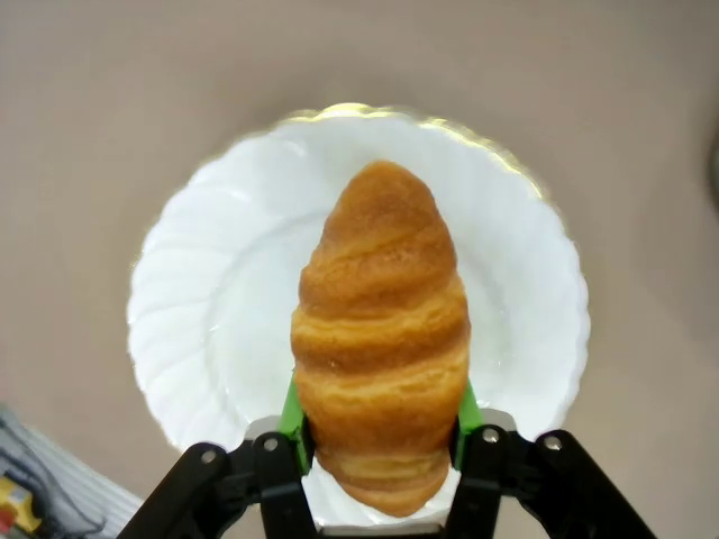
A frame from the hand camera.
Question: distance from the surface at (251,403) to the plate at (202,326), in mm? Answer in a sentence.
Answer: The actual distance between the surface at (251,403) and the plate at (202,326) is close to 48 millimeters.

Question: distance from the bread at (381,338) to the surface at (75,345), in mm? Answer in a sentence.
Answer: The actual distance between the bread at (381,338) and the surface at (75,345) is close to 196 millimeters.

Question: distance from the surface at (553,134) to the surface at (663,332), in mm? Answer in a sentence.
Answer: The actual distance between the surface at (553,134) and the surface at (663,332) is close to 136 millimeters.

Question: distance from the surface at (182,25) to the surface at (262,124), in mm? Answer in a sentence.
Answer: The actual distance between the surface at (182,25) and the surface at (262,124) is close to 61 millimeters.

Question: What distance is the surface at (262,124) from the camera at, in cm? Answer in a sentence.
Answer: Along the camera's viewing axis, the surface at (262,124) is 15.6 centimeters out.

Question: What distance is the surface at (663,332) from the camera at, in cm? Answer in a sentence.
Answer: Measured from the camera, the surface at (663,332) is 18.8 centimeters away.

